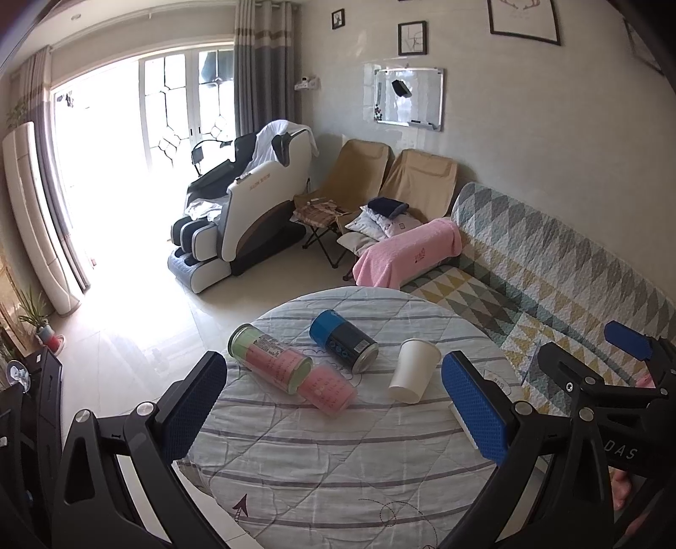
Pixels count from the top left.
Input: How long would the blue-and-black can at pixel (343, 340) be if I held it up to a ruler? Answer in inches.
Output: 4.7 in
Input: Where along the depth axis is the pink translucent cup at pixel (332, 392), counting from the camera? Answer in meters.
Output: 0.337 m
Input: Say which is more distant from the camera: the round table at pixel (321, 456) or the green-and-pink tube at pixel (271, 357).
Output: the green-and-pink tube
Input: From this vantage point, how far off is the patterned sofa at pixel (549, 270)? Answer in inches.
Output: 36.2 in
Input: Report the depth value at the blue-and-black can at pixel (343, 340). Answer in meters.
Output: 0.412 m
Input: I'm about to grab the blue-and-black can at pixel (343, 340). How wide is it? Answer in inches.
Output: 2.4 in
